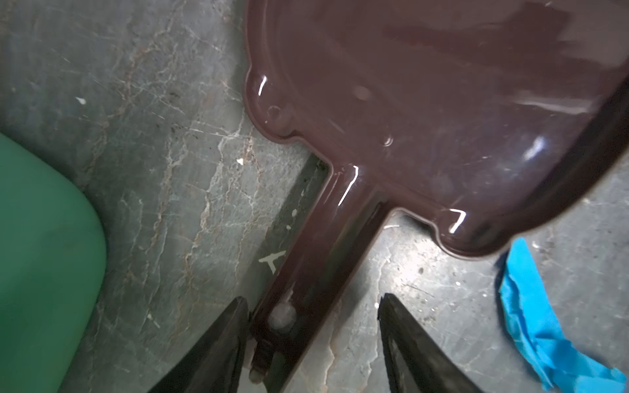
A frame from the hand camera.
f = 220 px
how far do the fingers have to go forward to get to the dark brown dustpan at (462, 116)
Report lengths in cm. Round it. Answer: 4 cm.
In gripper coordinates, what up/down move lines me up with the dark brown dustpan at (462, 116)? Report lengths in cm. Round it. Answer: Up 7 cm.
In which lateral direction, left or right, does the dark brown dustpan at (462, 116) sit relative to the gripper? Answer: Right.
